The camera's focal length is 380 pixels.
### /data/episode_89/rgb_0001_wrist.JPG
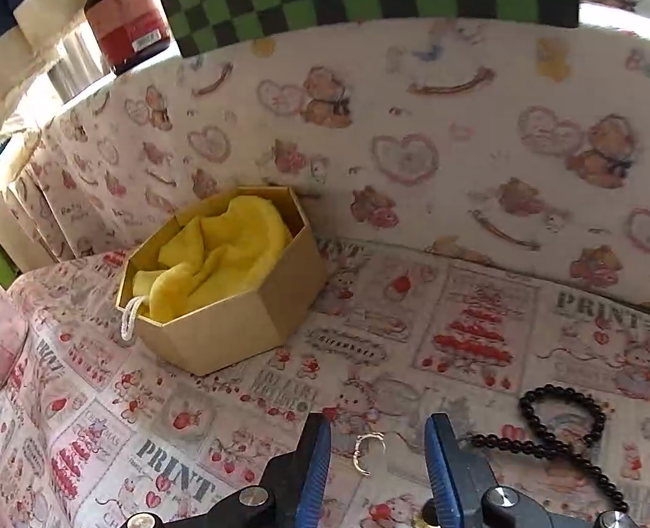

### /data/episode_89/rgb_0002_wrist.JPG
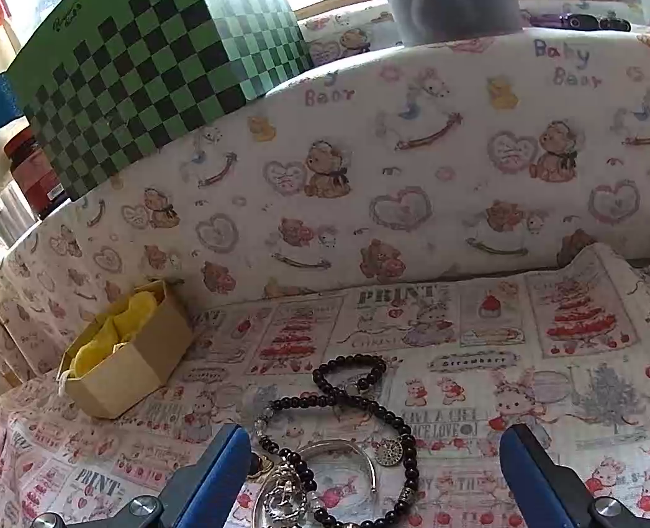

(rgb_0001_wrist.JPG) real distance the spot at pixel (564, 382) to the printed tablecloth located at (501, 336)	40 mm
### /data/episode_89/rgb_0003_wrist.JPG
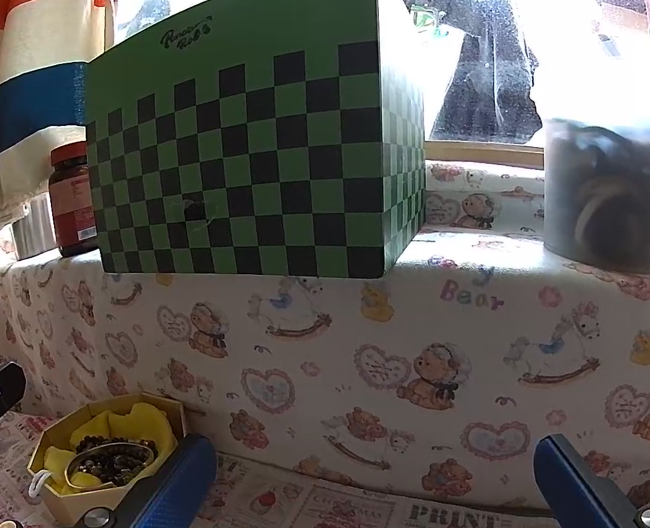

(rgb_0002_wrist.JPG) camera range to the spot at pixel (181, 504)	68 mm
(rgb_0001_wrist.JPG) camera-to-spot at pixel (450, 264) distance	215 mm
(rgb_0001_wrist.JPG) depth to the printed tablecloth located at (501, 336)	172 mm
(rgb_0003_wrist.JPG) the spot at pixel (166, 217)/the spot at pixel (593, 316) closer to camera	the spot at pixel (593, 316)
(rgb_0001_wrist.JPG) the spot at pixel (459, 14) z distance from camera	103 mm
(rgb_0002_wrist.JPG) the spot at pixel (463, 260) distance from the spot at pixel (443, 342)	65 mm
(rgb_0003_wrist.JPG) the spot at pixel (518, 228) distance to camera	238 mm
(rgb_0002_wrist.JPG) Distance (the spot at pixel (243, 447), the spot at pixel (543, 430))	118 mm
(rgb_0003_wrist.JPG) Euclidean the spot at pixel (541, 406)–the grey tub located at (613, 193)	111 mm
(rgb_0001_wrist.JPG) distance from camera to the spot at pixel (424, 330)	186 mm
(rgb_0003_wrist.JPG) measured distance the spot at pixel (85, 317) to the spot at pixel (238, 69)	238 mm
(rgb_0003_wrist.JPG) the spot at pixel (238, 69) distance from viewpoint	142 mm
